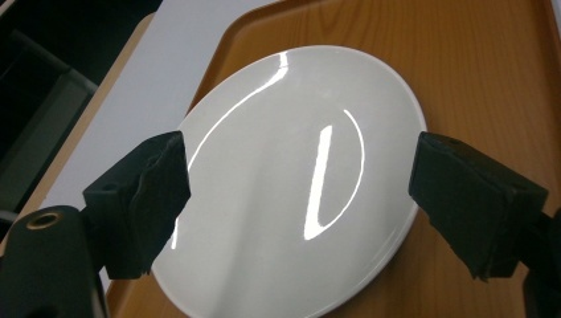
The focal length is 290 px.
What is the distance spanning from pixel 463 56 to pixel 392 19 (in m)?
0.07

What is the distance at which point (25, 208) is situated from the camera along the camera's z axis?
38.0 cm

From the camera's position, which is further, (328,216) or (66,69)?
(66,69)

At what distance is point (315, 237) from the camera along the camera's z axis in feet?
0.53

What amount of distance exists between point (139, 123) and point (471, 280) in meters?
0.33

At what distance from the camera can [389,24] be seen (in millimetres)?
223

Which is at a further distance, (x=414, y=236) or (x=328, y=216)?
(x=328, y=216)

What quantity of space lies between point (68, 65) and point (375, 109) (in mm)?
1772

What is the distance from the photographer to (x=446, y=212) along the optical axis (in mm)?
84

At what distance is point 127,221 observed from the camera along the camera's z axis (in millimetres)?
67

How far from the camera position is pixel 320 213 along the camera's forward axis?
167 millimetres

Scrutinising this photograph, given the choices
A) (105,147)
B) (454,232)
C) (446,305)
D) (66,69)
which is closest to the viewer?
(454,232)

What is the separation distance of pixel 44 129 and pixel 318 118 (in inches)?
67.83

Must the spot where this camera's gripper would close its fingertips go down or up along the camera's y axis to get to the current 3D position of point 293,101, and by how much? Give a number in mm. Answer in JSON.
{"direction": "up", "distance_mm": 51}

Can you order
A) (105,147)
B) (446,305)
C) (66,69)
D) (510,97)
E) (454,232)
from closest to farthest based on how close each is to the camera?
1. (454,232)
2. (446,305)
3. (510,97)
4. (105,147)
5. (66,69)

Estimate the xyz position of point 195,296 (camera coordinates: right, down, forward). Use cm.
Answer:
(-4.9, 8.0, 16.6)

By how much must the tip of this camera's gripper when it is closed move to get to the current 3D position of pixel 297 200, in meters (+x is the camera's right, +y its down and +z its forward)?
(0.000, 0.020, 0.067)

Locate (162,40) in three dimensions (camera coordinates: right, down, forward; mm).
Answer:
(-174, -175, 423)

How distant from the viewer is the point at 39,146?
1.40 meters

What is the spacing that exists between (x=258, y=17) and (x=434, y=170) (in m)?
0.28

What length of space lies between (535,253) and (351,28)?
0.721ft

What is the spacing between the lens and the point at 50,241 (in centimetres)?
5.9

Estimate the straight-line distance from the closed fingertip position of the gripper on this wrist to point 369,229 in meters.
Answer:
0.06

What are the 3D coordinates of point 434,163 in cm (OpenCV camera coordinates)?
(4.8, 0.2, 8.8)

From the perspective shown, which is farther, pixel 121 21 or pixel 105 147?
pixel 121 21

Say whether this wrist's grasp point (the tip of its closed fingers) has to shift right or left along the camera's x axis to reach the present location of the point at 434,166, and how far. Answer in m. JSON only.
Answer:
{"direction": "right", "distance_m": 0.037}

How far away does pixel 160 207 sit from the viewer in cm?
8.0
